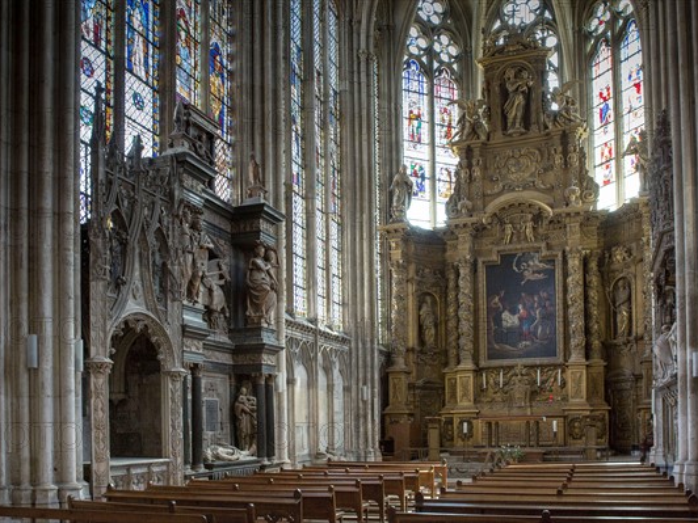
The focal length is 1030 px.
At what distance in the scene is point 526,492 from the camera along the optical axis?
44.4 ft

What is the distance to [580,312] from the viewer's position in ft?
121

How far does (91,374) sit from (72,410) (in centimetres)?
145

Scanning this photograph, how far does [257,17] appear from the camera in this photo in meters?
29.0

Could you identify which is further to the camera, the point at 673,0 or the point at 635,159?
the point at 635,159

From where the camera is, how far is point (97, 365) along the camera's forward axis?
693 inches

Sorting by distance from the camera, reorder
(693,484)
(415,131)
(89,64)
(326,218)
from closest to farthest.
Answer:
(693,484)
(89,64)
(326,218)
(415,131)

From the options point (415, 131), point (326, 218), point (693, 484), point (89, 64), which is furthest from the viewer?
point (415, 131)

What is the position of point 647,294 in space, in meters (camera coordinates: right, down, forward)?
(9.97, 1.10, 34.60)

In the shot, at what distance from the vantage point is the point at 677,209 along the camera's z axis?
19.6 metres

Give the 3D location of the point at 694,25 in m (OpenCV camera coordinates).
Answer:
(6.34, -4.33, 19.01)

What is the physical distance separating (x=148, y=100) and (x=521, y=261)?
18713mm

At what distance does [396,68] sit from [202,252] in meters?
20.4

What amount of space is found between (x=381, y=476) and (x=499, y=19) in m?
30.7

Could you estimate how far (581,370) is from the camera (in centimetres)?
3637

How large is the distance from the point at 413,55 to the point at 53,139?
28.1 m

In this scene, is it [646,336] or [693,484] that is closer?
[693,484]

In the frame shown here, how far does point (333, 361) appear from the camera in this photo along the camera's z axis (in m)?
33.3

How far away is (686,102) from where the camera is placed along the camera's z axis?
19243 millimetres

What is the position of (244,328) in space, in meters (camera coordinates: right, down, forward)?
(-2.50, 1.60, 24.77)

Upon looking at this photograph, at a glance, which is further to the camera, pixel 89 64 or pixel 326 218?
pixel 326 218

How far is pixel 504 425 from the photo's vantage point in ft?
120

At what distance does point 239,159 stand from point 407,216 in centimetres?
1357
